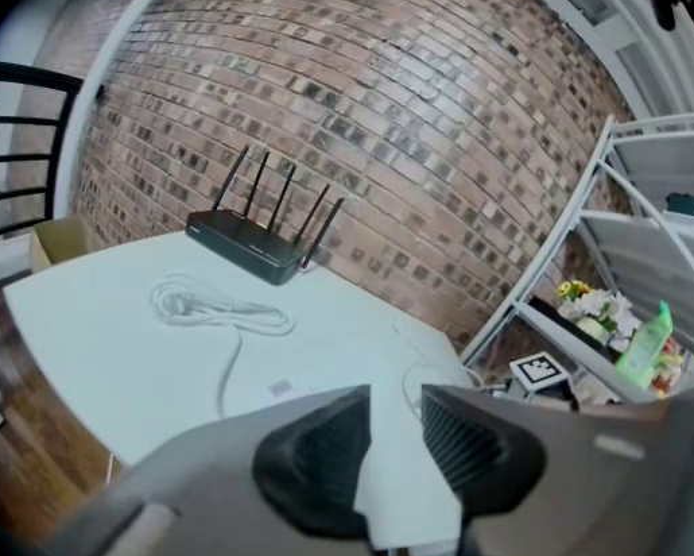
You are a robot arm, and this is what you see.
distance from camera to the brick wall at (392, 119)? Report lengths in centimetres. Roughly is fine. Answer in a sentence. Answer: The depth is 49 cm.
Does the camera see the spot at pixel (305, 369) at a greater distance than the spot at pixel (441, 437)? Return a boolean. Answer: True
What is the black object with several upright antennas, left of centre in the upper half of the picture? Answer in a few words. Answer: A black Wi-Fi router
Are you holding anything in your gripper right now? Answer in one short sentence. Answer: No, my gripper is open and there is nothing between its fingers.
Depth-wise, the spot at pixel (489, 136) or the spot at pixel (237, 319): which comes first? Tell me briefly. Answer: The spot at pixel (237, 319).
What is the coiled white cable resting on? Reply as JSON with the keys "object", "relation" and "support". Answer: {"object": "coiled white cable", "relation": "on", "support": "white table"}
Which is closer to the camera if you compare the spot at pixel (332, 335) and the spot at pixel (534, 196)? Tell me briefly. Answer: The spot at pixel (332, 335), it seems.
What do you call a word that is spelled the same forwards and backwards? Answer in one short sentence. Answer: A word that reads the same in both directions is called a palindrome.
